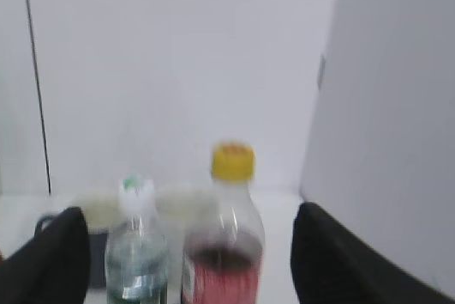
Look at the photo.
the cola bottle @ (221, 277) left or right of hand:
right
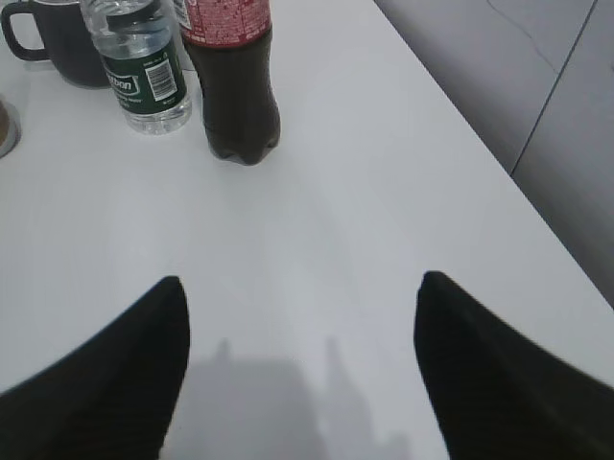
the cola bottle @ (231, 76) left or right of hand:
left
